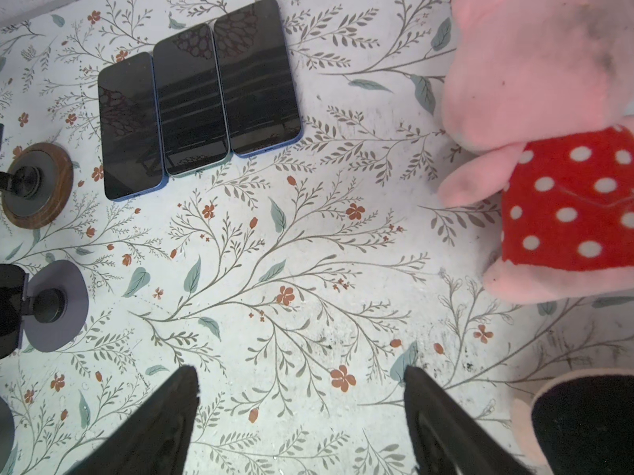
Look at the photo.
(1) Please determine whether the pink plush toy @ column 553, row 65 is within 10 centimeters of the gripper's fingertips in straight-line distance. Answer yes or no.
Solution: No
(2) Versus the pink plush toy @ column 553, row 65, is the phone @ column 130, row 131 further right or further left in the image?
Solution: Left
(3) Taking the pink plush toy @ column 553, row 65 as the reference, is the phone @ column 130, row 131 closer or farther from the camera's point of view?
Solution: Farther
